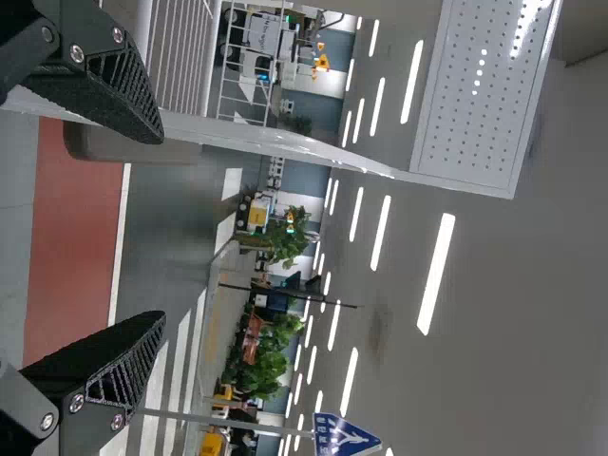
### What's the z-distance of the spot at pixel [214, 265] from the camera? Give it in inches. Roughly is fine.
246

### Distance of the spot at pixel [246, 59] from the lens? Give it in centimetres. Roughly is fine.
428

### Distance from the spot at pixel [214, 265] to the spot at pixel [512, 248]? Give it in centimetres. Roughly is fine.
472

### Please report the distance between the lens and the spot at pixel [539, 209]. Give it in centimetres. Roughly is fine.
243

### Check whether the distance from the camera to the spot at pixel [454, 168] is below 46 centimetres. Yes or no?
No

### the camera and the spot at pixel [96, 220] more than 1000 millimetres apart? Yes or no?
Yes

